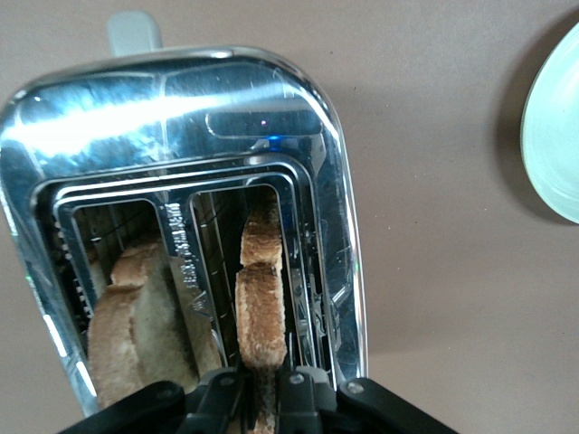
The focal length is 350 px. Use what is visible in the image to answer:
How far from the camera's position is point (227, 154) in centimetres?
13.8

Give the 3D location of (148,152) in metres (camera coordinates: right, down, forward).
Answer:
(-0.056, -0.027, 0.137)

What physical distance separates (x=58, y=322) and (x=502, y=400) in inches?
18.33

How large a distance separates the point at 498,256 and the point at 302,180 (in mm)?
296

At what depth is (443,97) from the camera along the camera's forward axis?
0.305 metres

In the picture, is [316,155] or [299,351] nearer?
[316,155]

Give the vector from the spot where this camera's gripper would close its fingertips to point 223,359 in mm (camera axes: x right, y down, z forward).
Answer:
(-24, 7, 11)

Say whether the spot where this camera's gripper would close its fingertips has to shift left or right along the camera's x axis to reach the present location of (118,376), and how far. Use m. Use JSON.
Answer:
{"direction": "left", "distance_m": 0.055}

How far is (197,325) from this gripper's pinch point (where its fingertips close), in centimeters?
3.7

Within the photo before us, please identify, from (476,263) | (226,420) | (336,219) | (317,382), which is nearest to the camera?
(226,420)

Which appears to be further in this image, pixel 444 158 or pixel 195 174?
pixel 444 158

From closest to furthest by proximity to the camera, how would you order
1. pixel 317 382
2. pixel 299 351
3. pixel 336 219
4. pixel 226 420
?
pixel 226 420 < pixel 317 382 < pixel 336 219 < pixel 299 351

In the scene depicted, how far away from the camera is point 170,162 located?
13.8 centimetres

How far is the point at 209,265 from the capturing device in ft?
0.527

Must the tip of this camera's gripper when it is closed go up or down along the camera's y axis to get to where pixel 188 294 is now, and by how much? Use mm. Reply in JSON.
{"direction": "up", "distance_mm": 28}

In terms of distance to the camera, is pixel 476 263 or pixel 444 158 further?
pixel 476 263

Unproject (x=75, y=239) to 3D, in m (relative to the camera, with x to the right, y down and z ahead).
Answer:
(-0.095, 0.008, 0.153)

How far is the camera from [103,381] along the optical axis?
13.2 centimetres

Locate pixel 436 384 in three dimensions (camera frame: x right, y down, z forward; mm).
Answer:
(167, 190, 403)

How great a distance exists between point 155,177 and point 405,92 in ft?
0.799

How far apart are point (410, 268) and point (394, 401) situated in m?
0.268

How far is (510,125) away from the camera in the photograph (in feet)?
1.022

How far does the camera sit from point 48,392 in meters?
0.406

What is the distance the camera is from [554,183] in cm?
31.5

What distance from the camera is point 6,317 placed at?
1.225 ft

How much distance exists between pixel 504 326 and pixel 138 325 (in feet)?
1.264

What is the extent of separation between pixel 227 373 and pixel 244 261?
0.041 metres
